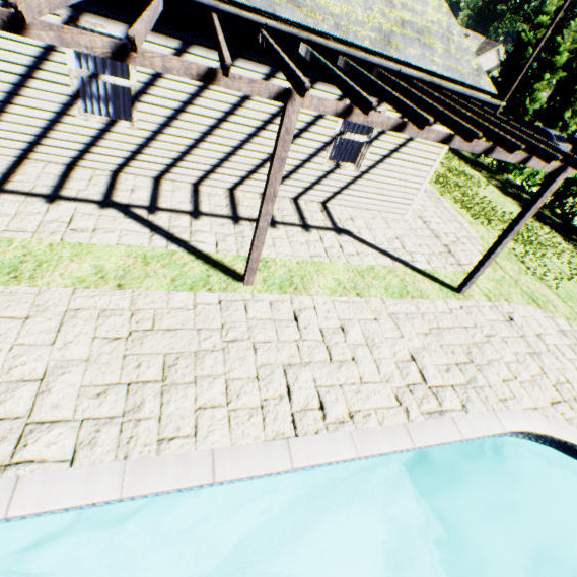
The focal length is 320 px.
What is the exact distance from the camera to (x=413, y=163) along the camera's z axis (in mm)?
8099

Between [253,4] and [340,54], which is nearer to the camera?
[253,4]

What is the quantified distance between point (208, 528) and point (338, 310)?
393 cm

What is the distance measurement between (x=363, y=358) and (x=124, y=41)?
681 centimetres

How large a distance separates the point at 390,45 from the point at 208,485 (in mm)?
7801

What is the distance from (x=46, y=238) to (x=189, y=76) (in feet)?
11.7

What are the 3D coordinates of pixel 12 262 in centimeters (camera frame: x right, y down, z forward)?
(-382, -38, 469)

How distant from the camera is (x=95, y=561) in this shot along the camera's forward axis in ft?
15.5

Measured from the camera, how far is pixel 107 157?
21.9 ft

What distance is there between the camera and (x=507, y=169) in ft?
49.3

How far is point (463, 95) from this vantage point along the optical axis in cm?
668

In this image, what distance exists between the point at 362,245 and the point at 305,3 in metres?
4.68

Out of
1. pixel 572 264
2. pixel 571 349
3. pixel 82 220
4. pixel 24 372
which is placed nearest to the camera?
pixel 24 372

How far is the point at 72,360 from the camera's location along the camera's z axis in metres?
3.93

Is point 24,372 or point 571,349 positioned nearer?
point 24,372

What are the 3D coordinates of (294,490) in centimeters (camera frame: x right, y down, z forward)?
(10, 282, 467)

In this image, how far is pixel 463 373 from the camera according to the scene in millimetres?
5383

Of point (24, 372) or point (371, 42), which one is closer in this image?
point (24, 372)

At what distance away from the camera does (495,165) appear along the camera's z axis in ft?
50.6

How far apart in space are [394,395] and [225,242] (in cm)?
396

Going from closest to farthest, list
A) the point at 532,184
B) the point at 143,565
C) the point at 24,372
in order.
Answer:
the point at 24,372
the point at 143,565
the point at 532,184

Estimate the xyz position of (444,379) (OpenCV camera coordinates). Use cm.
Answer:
(253, 147, 518)

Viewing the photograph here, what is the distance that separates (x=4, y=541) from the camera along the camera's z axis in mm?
3481
